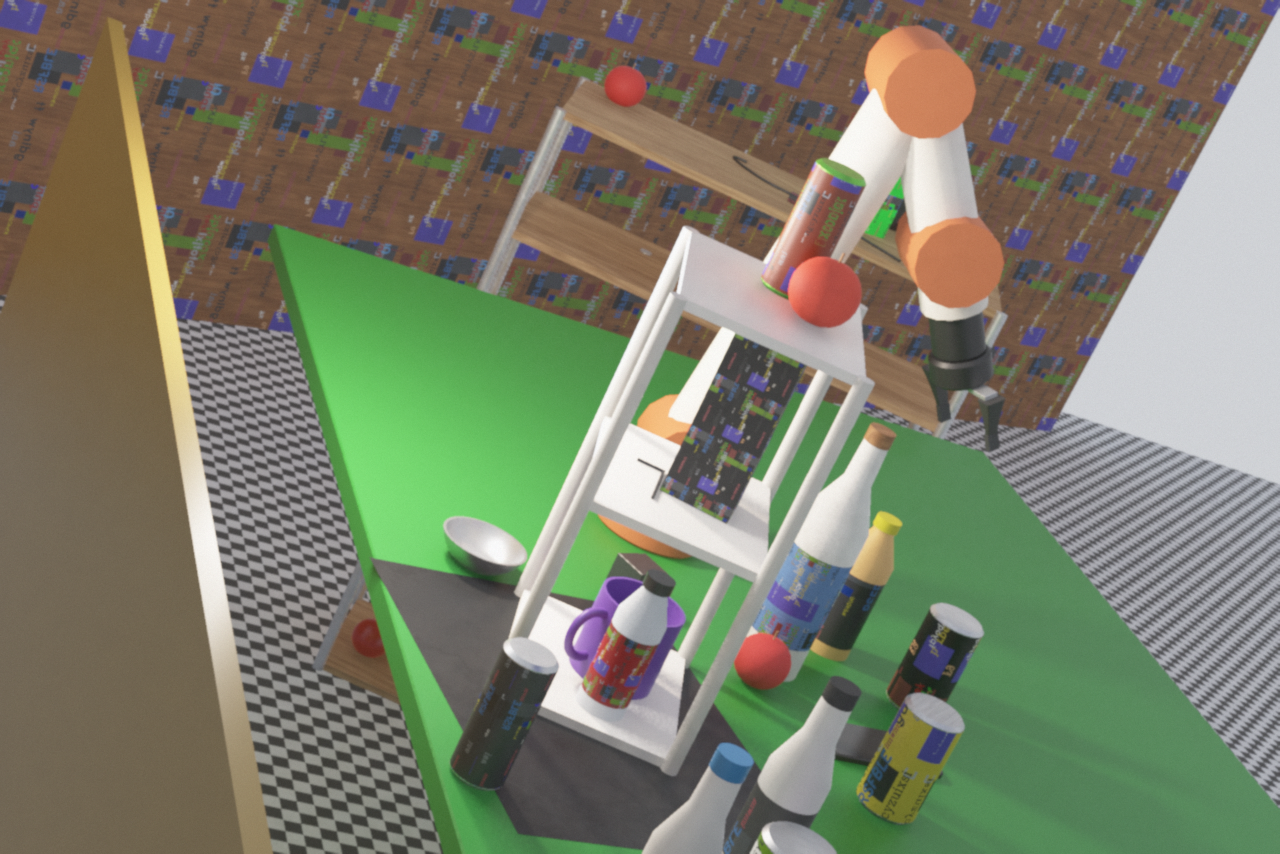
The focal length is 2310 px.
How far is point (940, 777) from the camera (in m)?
2.47
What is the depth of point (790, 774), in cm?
199.6
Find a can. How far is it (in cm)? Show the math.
Position in the image: (936, 655)
Endpoints: (909, 648), (960, 676)
Span in the image = √((960 − 909)² + (676 − 648)²) = 58 px
True span ≈ 6.4 cm
Distance from the camera = focal length × true span / span in the image = 2310 × 6.4 / 58 = 254.9 cm
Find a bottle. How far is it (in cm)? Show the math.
Position in the image: (823, 553)
Endpoints: (780, 638), (888, 428)
Span in the image = √((888 − 780)² + (638 − 428)²) = 236 px
True span ≈ 26.0 cm
Distance from the camera = focal length × true span / span in the image = 2310 × 26.0 / 236 = 254.5 cm
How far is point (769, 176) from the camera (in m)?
3.85
